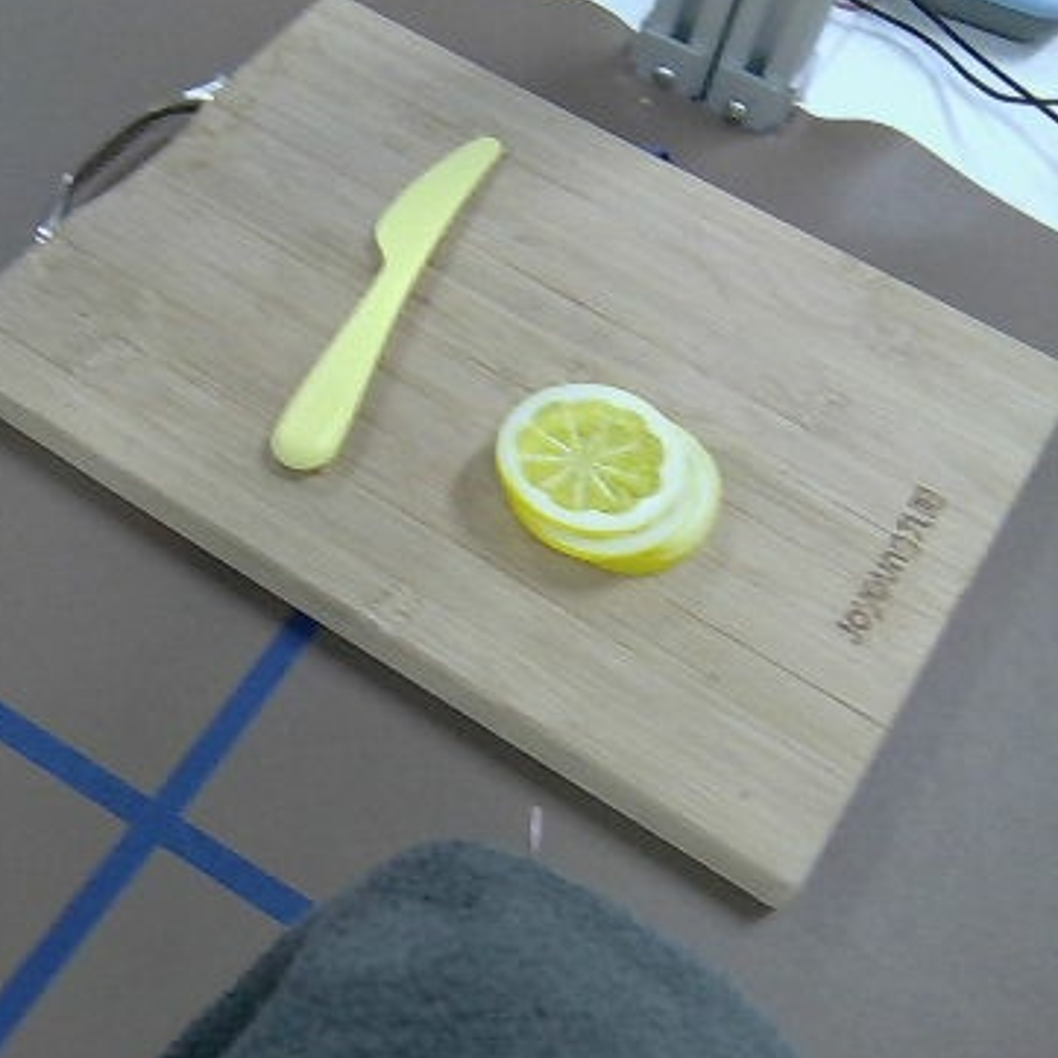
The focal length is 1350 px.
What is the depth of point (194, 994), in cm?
37.0
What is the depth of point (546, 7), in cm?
57.8
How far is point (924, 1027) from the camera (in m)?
0.380
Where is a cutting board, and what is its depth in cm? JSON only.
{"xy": [722, 693], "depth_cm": 40.9}
